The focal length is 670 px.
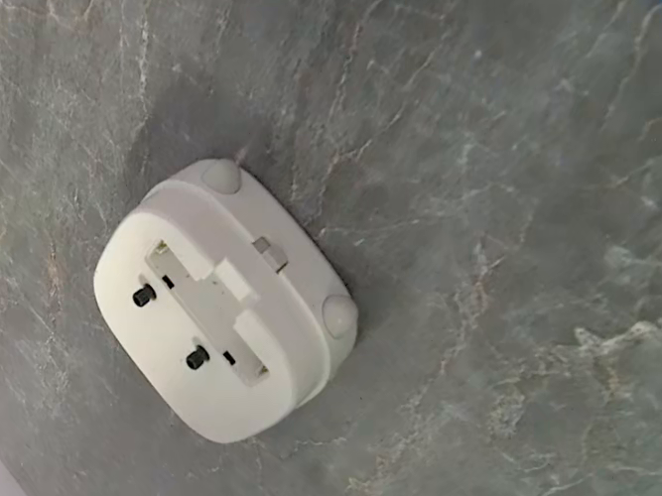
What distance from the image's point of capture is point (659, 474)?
219 mm

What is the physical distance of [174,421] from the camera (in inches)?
14.42

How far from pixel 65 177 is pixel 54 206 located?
1.07 inches

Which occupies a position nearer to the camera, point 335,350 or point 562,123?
point 562,123

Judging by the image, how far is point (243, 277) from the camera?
8.74 inches

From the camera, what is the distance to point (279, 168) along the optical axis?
239mm

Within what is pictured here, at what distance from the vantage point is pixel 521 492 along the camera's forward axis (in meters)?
0.249

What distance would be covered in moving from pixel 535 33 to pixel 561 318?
0.072 meters

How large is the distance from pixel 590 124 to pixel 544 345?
0.062 m

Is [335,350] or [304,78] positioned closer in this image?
[304,78]

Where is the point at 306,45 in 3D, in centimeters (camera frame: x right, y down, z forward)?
(-1.0, -5.5, 21.1)

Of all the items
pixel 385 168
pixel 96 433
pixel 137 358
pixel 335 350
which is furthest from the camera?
pixel 96 433

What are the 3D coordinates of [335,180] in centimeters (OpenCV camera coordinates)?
(-0.1, -2.0, 22.9)

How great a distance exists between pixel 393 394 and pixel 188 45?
0.448 feet

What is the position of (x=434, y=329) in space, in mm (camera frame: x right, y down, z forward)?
(29, 25, 236)

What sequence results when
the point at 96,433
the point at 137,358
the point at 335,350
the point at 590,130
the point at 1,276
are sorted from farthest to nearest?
the point at 96,433 > the point at 1,276 > the point at 137,358 > the point at 335,350 > the point at 590,130

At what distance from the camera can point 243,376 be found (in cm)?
23.7

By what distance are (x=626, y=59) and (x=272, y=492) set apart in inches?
9.45

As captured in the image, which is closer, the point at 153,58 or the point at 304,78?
the point at 304,78

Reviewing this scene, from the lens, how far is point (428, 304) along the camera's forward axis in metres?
0.232

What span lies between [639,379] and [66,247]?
25.4cm

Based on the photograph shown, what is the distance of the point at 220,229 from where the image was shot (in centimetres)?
22.5

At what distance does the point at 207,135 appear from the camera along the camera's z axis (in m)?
0.249
